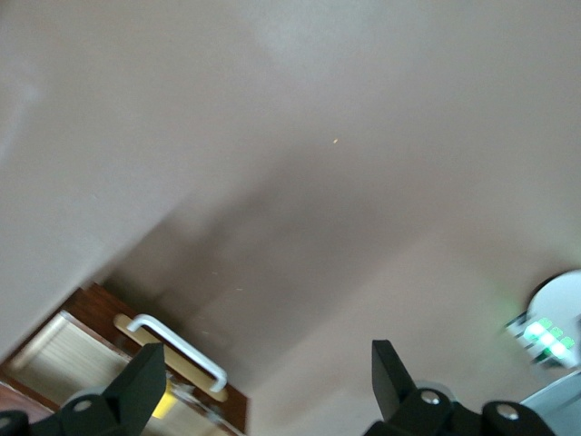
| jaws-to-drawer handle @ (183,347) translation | left 14.5 cm, down 16.7 cm and forward 33.2 cm |
